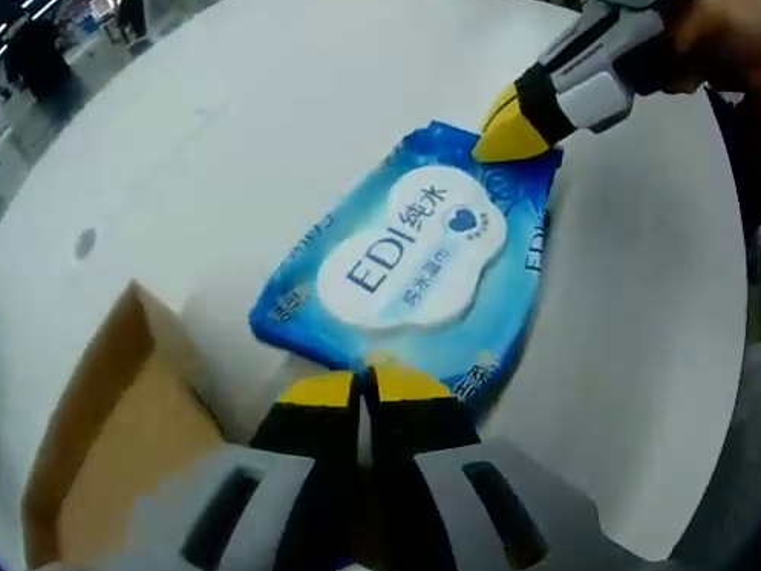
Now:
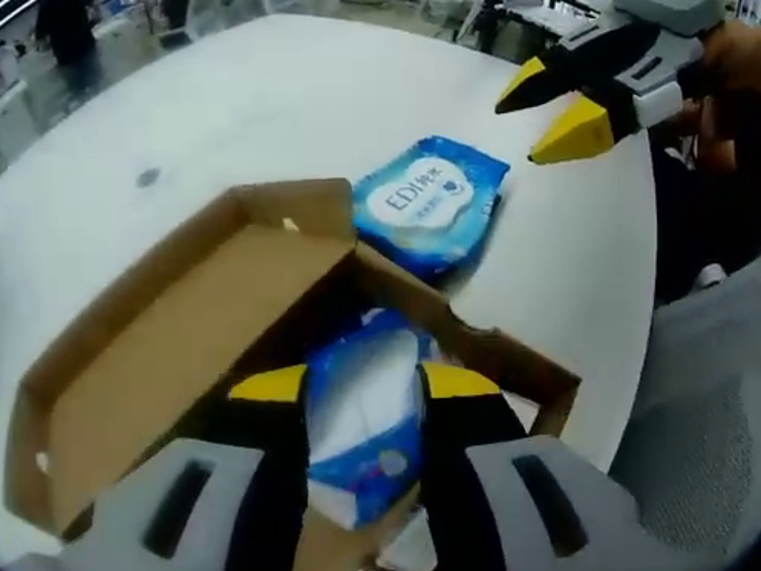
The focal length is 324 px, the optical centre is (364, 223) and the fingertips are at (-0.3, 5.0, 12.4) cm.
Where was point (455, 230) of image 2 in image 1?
[477, 317]
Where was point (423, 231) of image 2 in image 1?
[417, 333]
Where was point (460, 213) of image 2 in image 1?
[484, 277]
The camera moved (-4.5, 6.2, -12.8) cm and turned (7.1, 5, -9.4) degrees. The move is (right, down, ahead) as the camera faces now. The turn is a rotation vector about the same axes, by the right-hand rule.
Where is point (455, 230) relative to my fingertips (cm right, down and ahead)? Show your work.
In image 1: (477, 317)
Lens distortion: small
Without the rotation = (477, 317) rotated by (-7.1, -5, 9.4) degrees = (430, 375)
Disparity in y = 375 - 230 = 145 px
Pixels from centre = 375 - 223 = 152 px
Depth = (focal length * move down - pixels from centre * move ahead) / disparity = (324 * 6.2 - 152 * (-12.8)) / 145 = (2008.8 - (-1945.6)) / 145 = 3954.4 / 145 = 27.3 cm
Right of the camera ≈ 7.9 cm
Down from the camera ≈ 0.6 cm
Offset = (right, down, depth) - fingertips = (7.9, 0.6, 27.3) - (-0.3, 5.0, 12.4) = (8.2, -4.4, 14.9) cm
Would the fingertips close on that exact spot? no
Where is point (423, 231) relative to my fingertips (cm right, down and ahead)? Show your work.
In image 1: (417, 333)
Lens distortion: small
Without the rotation = (417, 333) rotated by (-7.1, -5, 9.4) degrees = (368, 384)
Disparity in y = 384 - 231 = 153 px
Pixels from centre = 384 - 223 = 161 px
Depth = (focal length * move down - pixels from centre * move ahead) / disparity = (324 * 6.2 - 161 * (-12.8)) / 153 = (2008.8 - (-2060.8)) / 153 = 4069.6 / 153 = 26.6 cm
Right of the camera = (x - centre x) * depth / focal length = (423 - 364) * 26.6 / 324 = 4.8 cm
Down from the camera = (y - centre y) * depth / focal length = (231 - 223) * 26.6 / 324 = 0.7 cm
Offset = (right, down, depth) - fingertips = (4.8, 0.7, 26.6) - (-0.3, 5.0, 12.4) = (5.1, -4.3, 14.2) cm
Would the fingertips close on that exact spot? no
